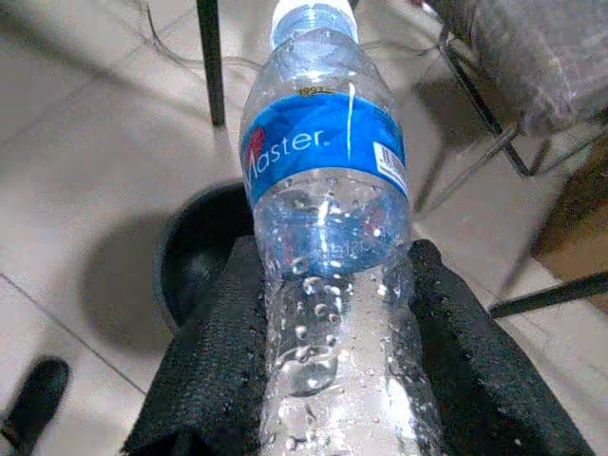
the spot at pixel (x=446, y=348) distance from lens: 6.7 centimeters.
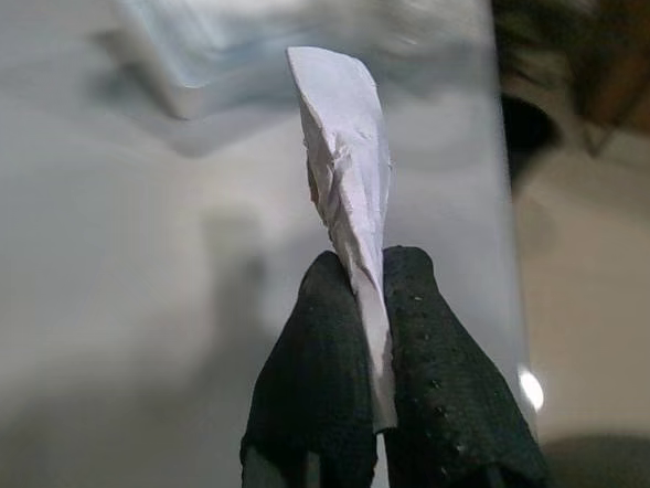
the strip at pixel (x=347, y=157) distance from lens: 8.8 centimeters.
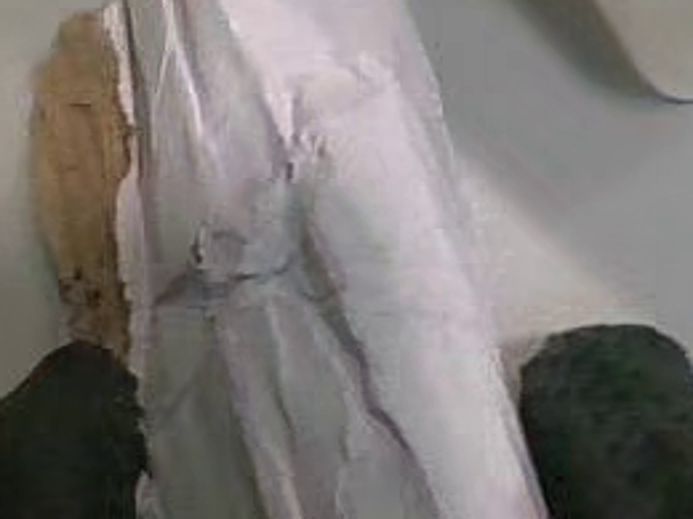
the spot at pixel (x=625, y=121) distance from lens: 13.0 centimeters.
